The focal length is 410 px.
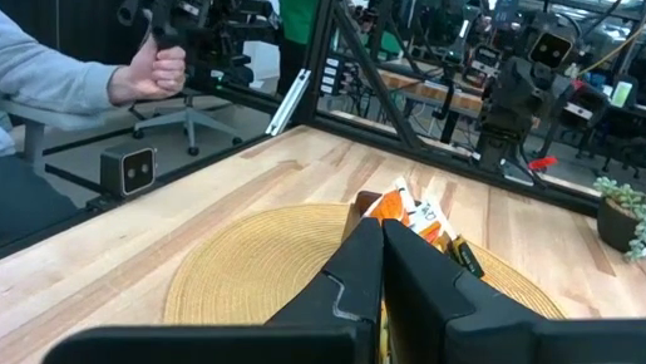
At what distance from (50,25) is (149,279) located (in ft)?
9.066

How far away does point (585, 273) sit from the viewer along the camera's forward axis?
48.4 cm

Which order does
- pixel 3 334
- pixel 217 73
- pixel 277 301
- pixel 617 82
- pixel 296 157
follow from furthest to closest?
pixel 617 82, pixel 217 73, pixel 296 157, pixel 277 301, pixel 3 334

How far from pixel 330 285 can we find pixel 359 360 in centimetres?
3.4

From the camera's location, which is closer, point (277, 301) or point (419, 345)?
point (419, 345)

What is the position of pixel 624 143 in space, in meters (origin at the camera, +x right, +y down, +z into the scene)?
(2.661, -0.338, 3.398)

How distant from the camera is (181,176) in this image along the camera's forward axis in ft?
1.702

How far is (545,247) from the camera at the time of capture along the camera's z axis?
1.734 feet

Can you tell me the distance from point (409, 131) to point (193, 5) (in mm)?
418

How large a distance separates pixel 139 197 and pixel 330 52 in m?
0.468

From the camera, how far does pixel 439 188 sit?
64.8 cm

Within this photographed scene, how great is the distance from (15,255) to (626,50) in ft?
14.988

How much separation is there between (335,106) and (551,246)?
0.498 meters

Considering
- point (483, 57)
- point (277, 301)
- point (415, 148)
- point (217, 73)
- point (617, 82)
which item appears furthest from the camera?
point (617, 82)

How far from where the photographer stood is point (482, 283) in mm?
69

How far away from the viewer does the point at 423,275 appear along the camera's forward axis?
7.3 centimetres

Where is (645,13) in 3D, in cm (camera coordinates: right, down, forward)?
(303.3, -158.9, 357.1)

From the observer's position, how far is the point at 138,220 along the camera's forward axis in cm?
41.7

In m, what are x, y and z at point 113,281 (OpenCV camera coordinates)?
(-0.164, 0.078, 0.333)

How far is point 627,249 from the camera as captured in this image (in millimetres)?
543

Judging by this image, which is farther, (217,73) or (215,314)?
(217,73)

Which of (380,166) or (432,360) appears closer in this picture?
(432,360)

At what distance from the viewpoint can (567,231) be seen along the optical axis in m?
0.592
